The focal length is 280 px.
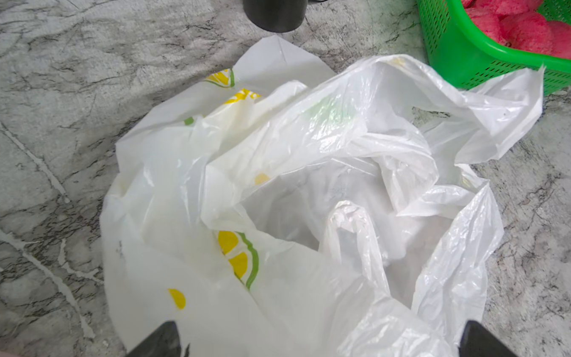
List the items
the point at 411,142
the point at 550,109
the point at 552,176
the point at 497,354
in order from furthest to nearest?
the point at 550,109 → the point at 552,176 → the point at 411,142 → the point at 497,354

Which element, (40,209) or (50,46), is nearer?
(40,209)

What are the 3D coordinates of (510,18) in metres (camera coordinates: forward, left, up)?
(0.318, -0.276, 0.185)

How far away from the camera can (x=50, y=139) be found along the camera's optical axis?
0.267 meters

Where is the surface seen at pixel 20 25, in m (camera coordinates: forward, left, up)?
(0.299, 0.251, 0.138)

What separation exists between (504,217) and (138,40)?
448 millimetres

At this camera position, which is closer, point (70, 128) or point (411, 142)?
point (411, 142)

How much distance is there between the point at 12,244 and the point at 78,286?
5.7 centimetres

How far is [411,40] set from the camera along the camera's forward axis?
384mm

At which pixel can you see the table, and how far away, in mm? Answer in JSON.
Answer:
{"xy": [9, 89], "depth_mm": 276}

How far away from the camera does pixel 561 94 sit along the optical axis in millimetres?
401

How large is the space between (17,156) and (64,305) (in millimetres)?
124

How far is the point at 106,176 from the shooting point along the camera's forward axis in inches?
10.40

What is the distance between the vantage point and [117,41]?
0.310m

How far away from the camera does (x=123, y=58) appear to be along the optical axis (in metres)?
0.305

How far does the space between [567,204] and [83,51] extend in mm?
583

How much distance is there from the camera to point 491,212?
0.243 metres

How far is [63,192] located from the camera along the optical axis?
25.5 cm

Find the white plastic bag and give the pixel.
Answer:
[317, 178]
